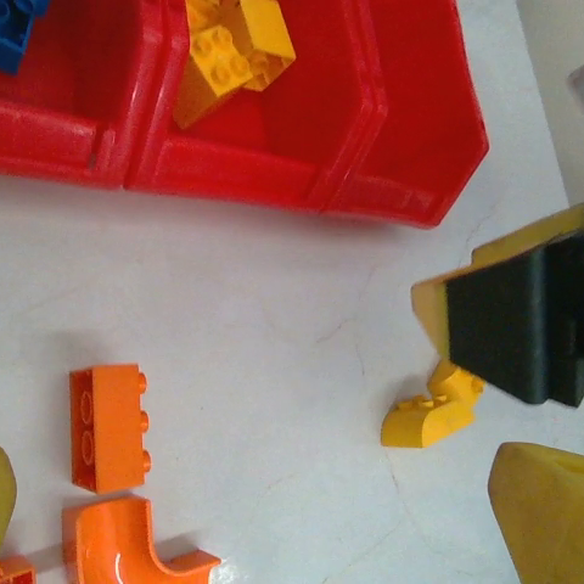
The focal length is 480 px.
To look directly at the red tray located at [388, 146], should a person facing the camera head-on turn left or right?
(1) left (2) right
1
If the image centre were the origin and the x-axis pointed left, would the red tray located at [388, 146]'s x value be negative or positive?
(1) positive (2) negative
2
